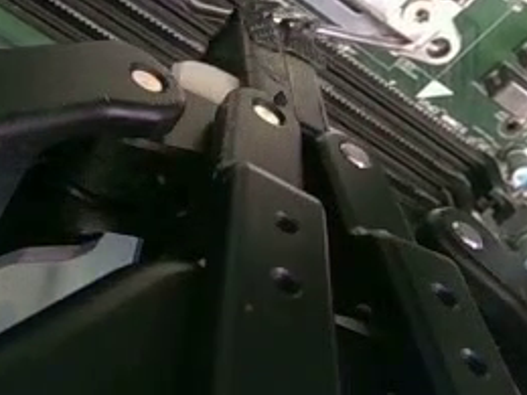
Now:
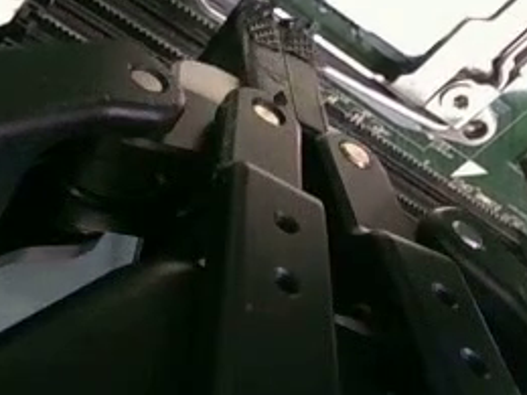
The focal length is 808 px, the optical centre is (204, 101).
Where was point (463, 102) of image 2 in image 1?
[424, 16]
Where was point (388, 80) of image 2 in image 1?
out of view
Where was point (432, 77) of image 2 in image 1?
out of view
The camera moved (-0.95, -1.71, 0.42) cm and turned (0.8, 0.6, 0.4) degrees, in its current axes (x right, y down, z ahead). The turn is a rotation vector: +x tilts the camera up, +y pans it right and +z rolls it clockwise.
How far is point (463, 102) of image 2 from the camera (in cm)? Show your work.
Match in image 1: (424, 16)
Lens distortion: small
Without the rotation = (424, 16) rotated by (-0.8, -0.6, -0.4) degrees = (414, 26)
Parallax in y = 26 - 102 = -76 px
Pixels from centre = 26 - 101 = -75 px
Depth = (focal length * move down - pixels from centre * move ahead) / parallax = (808 * (-1.71) - (-75) * 0.42) / (-76) = (-1381.68 - (-31.5)) / (-76) = -1350.18 / (-76) = 17.8 cm
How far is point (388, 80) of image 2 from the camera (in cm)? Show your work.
Match in image 1: out of view, so can't triangulate
Depth by eye ~ 17.6 cm
